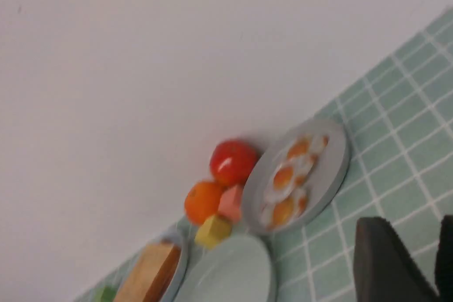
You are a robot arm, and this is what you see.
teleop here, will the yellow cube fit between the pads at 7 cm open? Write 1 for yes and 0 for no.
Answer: 1
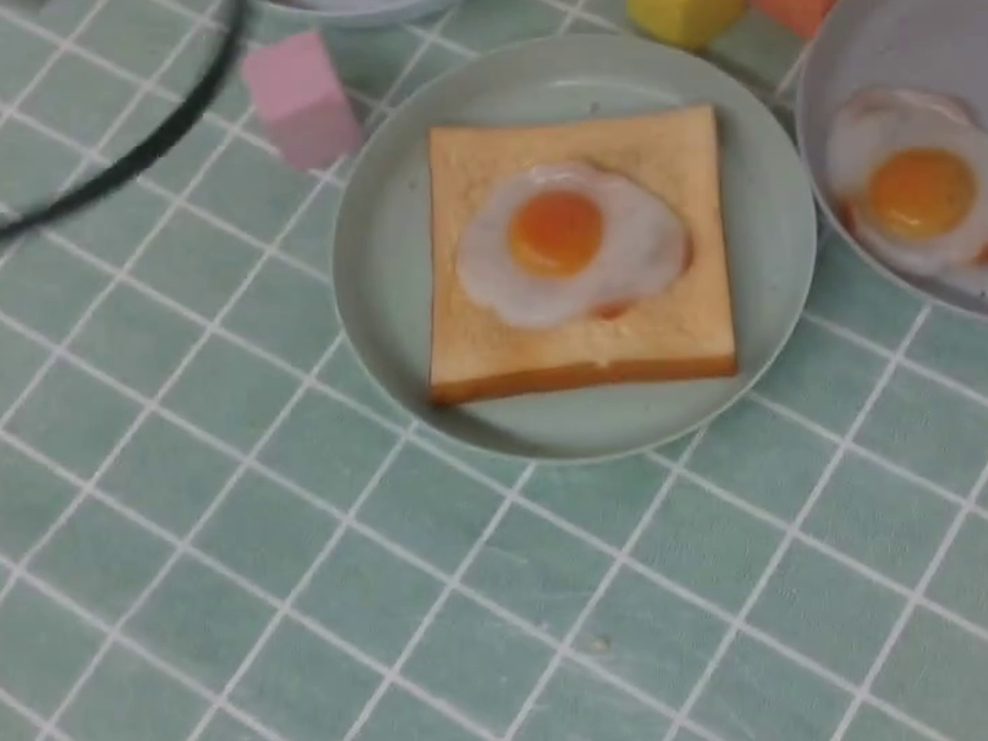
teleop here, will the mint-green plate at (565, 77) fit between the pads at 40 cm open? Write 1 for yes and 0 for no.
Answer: 1
